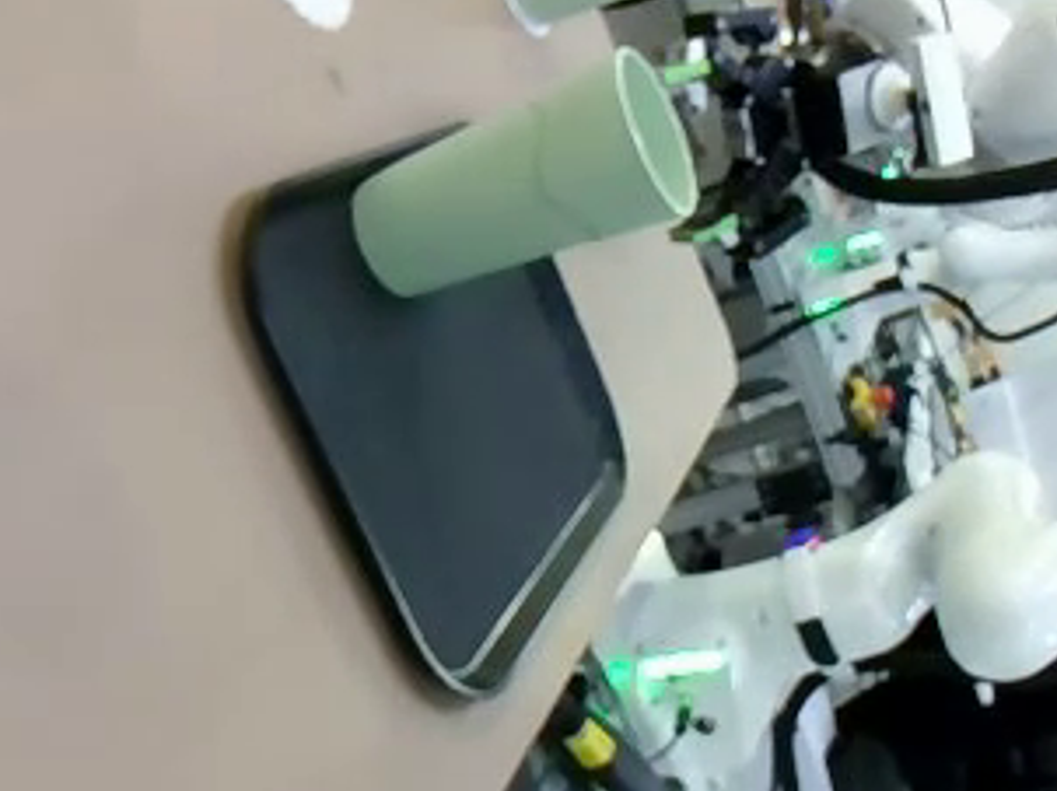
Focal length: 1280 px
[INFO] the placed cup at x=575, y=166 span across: 71mm
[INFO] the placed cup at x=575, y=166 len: 172mm
